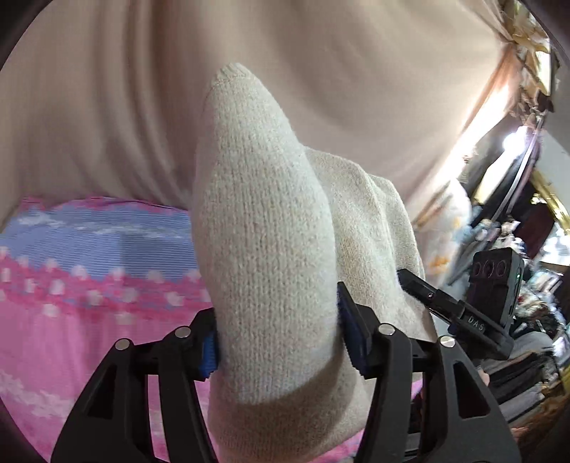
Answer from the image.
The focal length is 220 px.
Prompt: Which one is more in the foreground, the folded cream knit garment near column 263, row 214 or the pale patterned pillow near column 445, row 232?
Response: The folded cream knit garment.

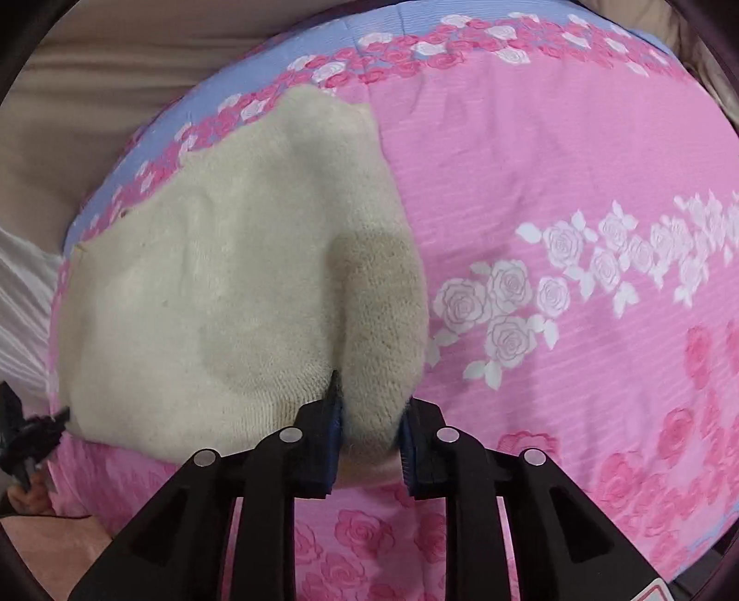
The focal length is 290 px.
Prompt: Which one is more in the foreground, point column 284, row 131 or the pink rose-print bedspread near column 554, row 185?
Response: The pink rose-print bedspread near column 554, row 185.

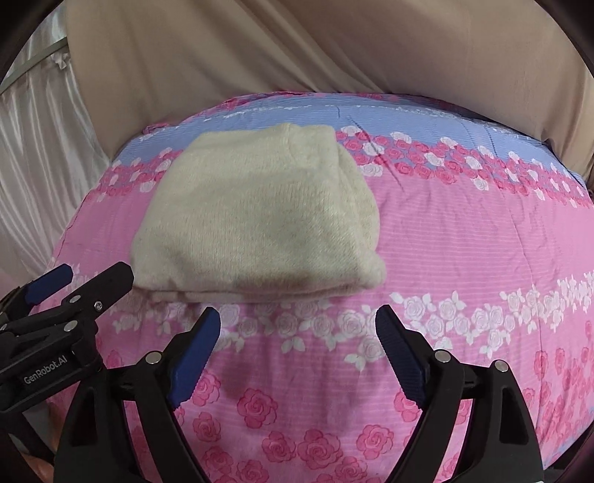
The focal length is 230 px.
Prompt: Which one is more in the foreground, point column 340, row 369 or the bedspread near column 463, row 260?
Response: Point column 340, row 369.

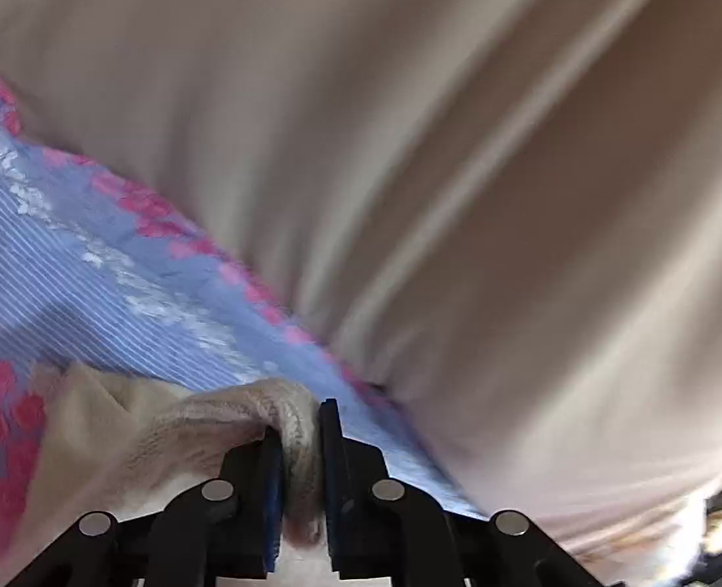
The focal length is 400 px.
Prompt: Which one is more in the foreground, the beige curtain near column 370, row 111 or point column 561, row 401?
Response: The beige curtain near column 370, row 111.

